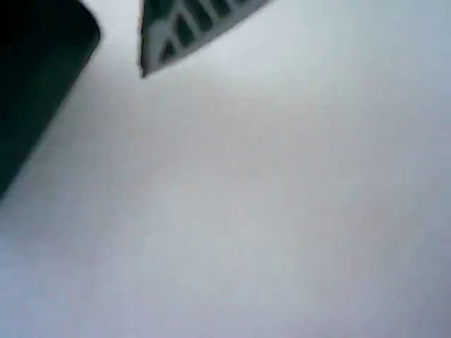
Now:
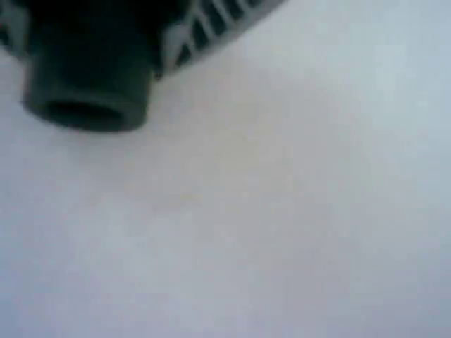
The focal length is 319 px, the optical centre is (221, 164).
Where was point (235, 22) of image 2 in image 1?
moved
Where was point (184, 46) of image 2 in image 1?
on the gripper
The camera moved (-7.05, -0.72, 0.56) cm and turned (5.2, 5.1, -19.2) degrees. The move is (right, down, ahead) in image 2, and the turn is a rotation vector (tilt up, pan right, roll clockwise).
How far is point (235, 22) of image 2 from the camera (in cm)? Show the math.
Same point in image 1: it moved, so can't triangulate
Estimated depth ≈ 7.7 cm
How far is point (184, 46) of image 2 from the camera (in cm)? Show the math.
Same point in image 1: it moves with the camera, so can't triangulate
Estimated depth ≈ 8.4 cm
